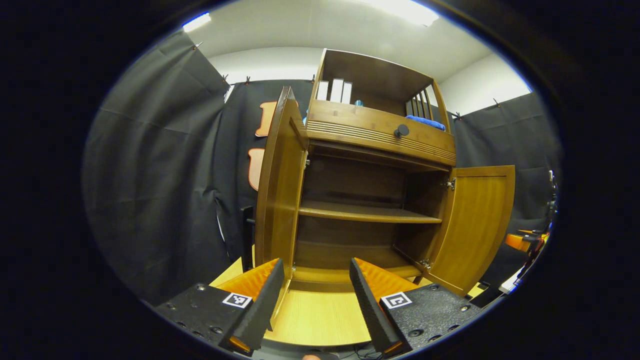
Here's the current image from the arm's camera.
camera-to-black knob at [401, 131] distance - 15 in.
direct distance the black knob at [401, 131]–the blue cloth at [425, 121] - 8 in.
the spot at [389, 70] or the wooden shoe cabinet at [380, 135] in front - The wooden shoe cabinet at [380, 135].
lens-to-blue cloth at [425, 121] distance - 18 in.
